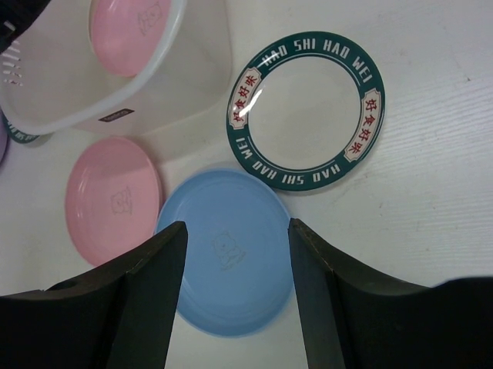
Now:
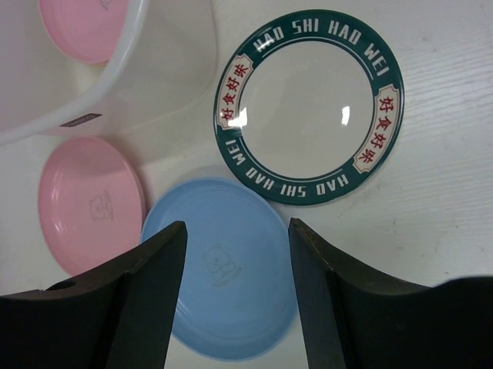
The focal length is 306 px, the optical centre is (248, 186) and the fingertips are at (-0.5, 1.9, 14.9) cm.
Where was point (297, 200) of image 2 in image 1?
[296, 186]
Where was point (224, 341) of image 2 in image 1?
[227, 321]
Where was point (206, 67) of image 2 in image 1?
[222, 78]
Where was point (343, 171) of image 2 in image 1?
[335, 162]
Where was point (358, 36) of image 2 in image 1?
[347, 51]
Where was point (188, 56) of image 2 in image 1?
[208, 66]
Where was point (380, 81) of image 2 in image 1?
[365, 87]
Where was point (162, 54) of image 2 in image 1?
[187, 61]
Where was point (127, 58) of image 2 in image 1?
[161, 60]
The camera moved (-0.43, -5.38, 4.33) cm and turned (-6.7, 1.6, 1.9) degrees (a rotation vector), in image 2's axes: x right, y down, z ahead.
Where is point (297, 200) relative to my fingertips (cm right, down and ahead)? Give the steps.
Same point in image 1: (296, 186)
Lens distortion: small
Without the rotation = (296, 186) rotated by (6.7, -1.6, -1.9) degrees = (287, 149)
Parallax in y = 149 − 200 = -51 px
Pixels from centre = 149 − 186 = -37 px
Depth = (focal length × move down − pixels from centre × move ahead) ÷ parallax = (306 × (-5.38) − (-37) × 4.33) ÷ (-51) = (-1646.28 − (-160.21)) ÷ (-51) = -1486.07 ÷ (-51) = 29.1 cm
Right of the camera = (x − centre x) × depth ÷ focal length = (297 − 248) × 29.1 ÷ 306 = 4.7 cm
Down from the camera = (y − centre y) × depth ÷ focal length = (200 − 186) × 29.1 ÷ 306 = 1.3 cm
Offset = (right, down, depth) − fingertips = (4.7, 1.3, 29.1) − (-0.5, 1.9, 14.9) = (5.2, -0.6, 14.2) cm
Would the fingertips close on that exact spot? no
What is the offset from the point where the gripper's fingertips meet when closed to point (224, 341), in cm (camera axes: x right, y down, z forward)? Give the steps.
Same point in image 1: (227, 321)
Lens distortion: small
Without the rotation = (227, 321) rotated by (6.7, -1.6, -1.9) degrees = (223, 281)
Parallax in y = 281 − 341 = -60 px
Pixels from centre = 281 − 186 = 95 px
Depth = (focal length × move down − pixels from centre × move ahead) ÷ parallax = (306 × (-5.38) − 95 × 4.33) ÷ (-60) = (-1646.28 − 411.35) ÷ (-60) = -2057.63 ÷ (-60) = 34.3 cm
Right of the camera ≈ -2.7 cm
Down from the camera ≈ 17.6 cm
Offset = (right, down, depth) − fingertips = (-2.7, 17.6, 34.3) − (-0.5, 1.9, 14.9) = (-2.2, 15.7, 19.4) cm
Would the fingertips close on that exact spot? no
